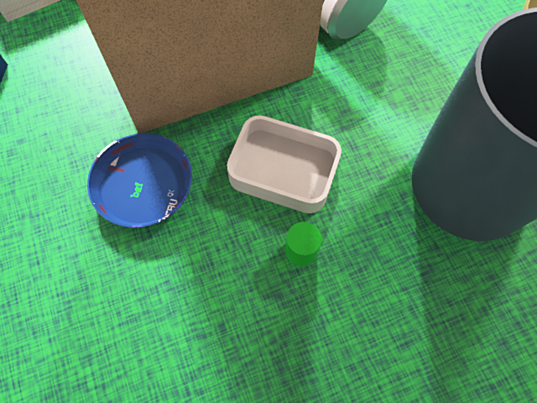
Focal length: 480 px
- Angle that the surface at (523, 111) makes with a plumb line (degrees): 2
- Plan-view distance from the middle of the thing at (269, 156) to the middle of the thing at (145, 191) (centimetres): 10.4
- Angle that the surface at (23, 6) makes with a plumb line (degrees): 0
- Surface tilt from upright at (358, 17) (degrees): 0
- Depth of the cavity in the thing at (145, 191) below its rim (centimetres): 1.0
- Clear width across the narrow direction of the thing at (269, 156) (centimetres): 5.0
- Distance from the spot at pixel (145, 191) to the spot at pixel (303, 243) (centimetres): 12.4
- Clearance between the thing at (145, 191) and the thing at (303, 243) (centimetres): 7.7
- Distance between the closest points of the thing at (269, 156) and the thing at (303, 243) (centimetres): 1.7
